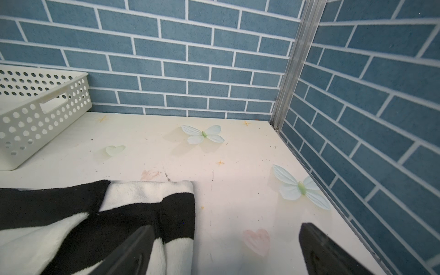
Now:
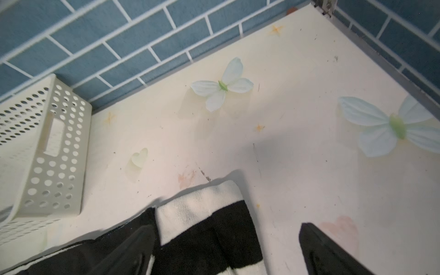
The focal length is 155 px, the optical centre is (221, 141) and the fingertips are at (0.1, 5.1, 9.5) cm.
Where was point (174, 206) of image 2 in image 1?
[131, 184]
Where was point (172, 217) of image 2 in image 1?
[124, 191]
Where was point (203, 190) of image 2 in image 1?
[163, 183]
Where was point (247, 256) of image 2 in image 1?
[182, 231]
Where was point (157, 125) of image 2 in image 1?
[142, 137]
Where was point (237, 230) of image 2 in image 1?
[180, 212]
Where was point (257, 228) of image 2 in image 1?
[196, 222]
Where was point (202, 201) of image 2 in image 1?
[157, 189]
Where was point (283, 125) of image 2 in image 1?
[236, 167]
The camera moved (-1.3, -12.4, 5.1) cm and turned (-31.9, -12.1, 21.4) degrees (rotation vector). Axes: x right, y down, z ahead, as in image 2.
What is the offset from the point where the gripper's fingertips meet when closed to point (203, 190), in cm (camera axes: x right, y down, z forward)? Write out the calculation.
Same point in image 1: (163, 183)
Lens distortion: small
Corrected for the turn = (163, 183) rotated by (31.9, 12.1, -21.4) degrees = (201, 108)
Shift in y = 108 − 190 = -82 px
Pixels from centre = 108 − 141 = -33 px
Depth = (focal length × move down − pixels from centre × move ahead) ÷ shift = (155 × (-12.4) − (-33) × 5.1) ÷ (-82) = (-1922 − (-168.3)) ÷ (-82) = -1753.7 ÷ (-82) = 21.4 cm
Right of the camera ≈ -2.4 cm
Down from the camera ≈ 6.3 cm
From the fingertips = (right, down, depth) − fingertips = (-2.4, 6.3, 21.4) − (0.1, 5.1, 9.5) = (-2.5, 1.2, 11.9) cm
Between the fingers? no
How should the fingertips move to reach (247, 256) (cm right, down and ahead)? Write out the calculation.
Same point in image 1: (182, 231)
Lens distortion: small
Corrected for the turn = (182, 231) rotated by (31.9, 12.1, -21.4) degrees = (234, 138)
Shift in y = 138 − 256 = -118 px
Pixels from centre = 138 − 141 = -3 px
Depth = (focal length × move down − pixels from centre × move ahead) ÷ shift = (155 × (-12.4) − (-3) × 5.1) ÷ (-118) = (-1922 − (-15.3)) ÷ (-118) = -1906.7 ÷ (-118) = 16.2 cm
Right of the camera ≈ 2.8 cm
Down from the camera ≈ 11.3 cm
From the fingertips = (right, down, depth) − fingertips = (2.8, 11.3, 16.2) − (0.1, 5.1, 9.5) = (2.7, 6.2, 6.7) cm
Between the fingers? no
